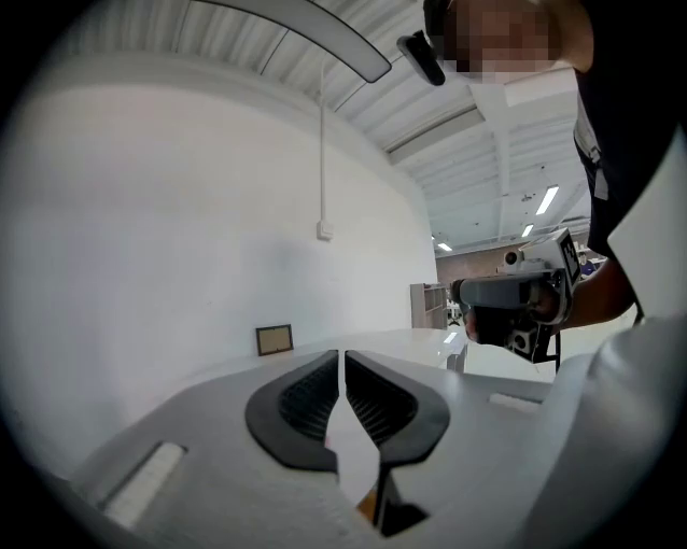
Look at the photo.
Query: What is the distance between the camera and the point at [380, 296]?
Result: ~120.9 centimetres.
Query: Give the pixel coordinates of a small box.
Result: [322, 228]
